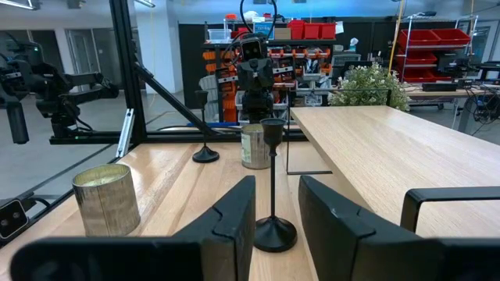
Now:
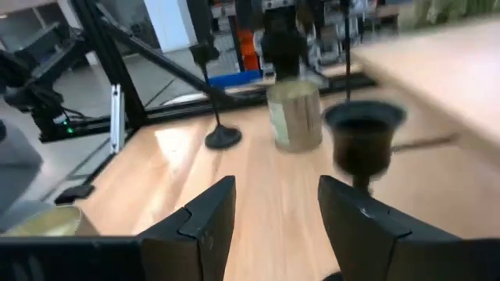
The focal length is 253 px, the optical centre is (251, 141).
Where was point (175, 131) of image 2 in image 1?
[168, 149]
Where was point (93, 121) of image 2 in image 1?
[99, 133]
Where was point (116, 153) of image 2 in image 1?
[120, 157]
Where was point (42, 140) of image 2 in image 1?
[51, 142]
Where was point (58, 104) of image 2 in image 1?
[76, 115]
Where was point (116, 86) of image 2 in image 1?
[131, 109]
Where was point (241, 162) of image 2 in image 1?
[217, 173]
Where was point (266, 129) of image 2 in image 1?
[237, 155]
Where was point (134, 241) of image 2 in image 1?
on the gripper
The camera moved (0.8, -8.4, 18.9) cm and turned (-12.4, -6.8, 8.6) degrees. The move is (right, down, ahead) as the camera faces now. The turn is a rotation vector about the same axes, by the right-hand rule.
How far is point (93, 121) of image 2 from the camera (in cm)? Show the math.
Match in image 1: (99, 133)
Lens distortion: small
With the camera's turn undone = (99, 133) rotated by (12.4, 6.8, -8.6) degrees = (131, 99)
Parallax in x = 131 - 93 = 38 px
Pixels from centre = 131 - 251 = -120 px
Depth = (focal length · move right - pixels from centre · move ahead) / parallax = (253 · 0.8 - (-120) · 18.9) / 38 = (202.4 - (-2268)) / 38 = 2470.4 / 38 = 65.0 cm
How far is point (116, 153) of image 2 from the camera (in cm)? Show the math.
Match in image 1: (120, 157)
Lens distortion: small
With the camera's turn undone = (120, 157) rotated by (12.4, 6.8, -8.6) degrees = (155, 119)
Parallax in x = 155 - 116 = 39 px
Pixels from centre = 155 - 251 = -96 px
Depth = (focal length · move right - pixels from centre · move ahead) / parallax = (253 · 0.8 - (-96) · 18.9) / 39 = (202.4 - (-1814.4)) / 39 = 2016.8 / 39 = 51.7 cm
